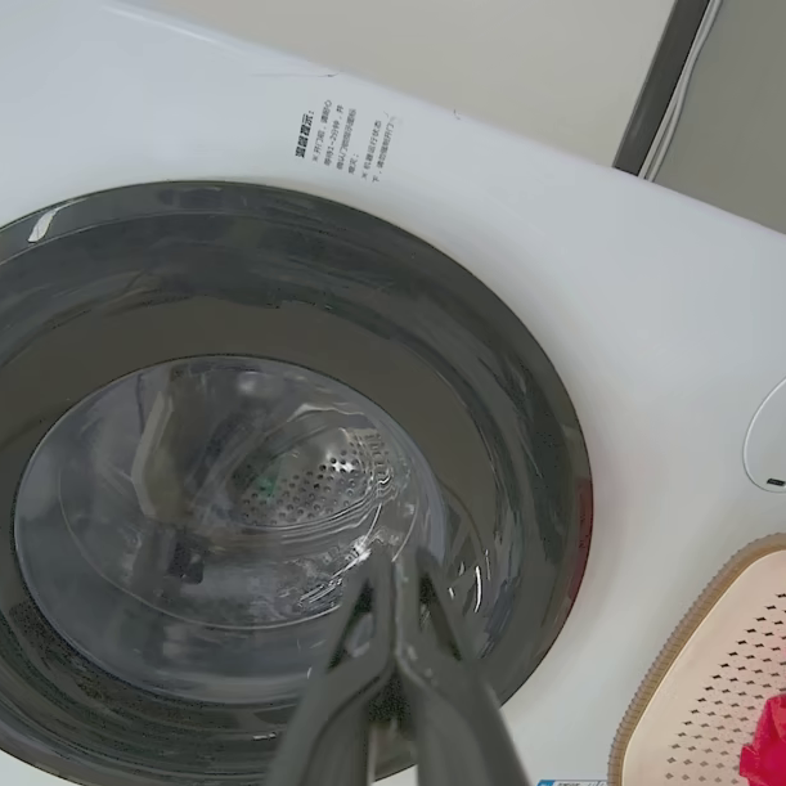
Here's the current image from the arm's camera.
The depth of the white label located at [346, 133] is 31 cm.
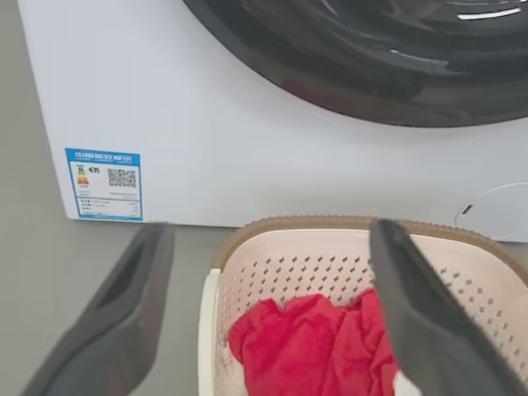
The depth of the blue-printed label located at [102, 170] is 48 cm.
